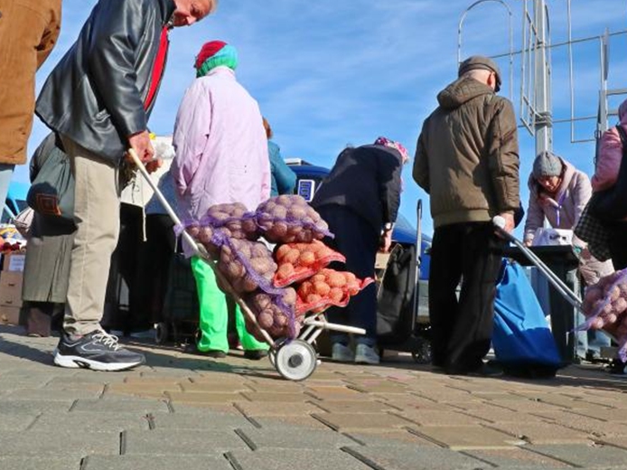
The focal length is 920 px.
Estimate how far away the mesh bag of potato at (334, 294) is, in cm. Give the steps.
Opposite edges: (296, 298), (373, 280)
Physical span ~ 39.1 cm
Span in the image = sqrt((373 - 296)**2 + (298 - 280)**2) = 79 px
Distance = focal length * physical span / span in the image = 920 * 39.1 / 79 = 455.3 cm
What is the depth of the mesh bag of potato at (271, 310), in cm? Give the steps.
Opposite edges: (243, 298), (296, 298)
Physical span ~ 25.6 cm
Span in the image = 296 - 243 = 53 px
Distance = focal length * physical span / span in the image = 920 * 25.6 / 53 = 444.4 cm
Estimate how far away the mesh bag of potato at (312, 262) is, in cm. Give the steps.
Opposite edges: (273, 283), (343, 255)
Physical span ~ 36.9 cm
Span in the image = sqrt((343 - 273)**2 + (283 - 255)**2) = 75 px
Distance = focal length * physical span / span in the image = 920 * 36.9 / 75 = 452.6 cm
